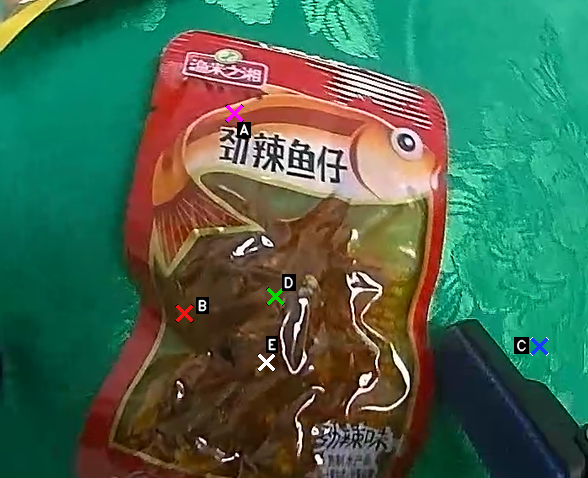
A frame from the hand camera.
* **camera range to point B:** 108 mm.
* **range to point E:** 106 mm.
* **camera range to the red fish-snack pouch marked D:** 108 mm.
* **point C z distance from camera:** 123 mm.
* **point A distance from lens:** 116 mm.
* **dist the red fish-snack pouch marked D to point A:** 43 mm.
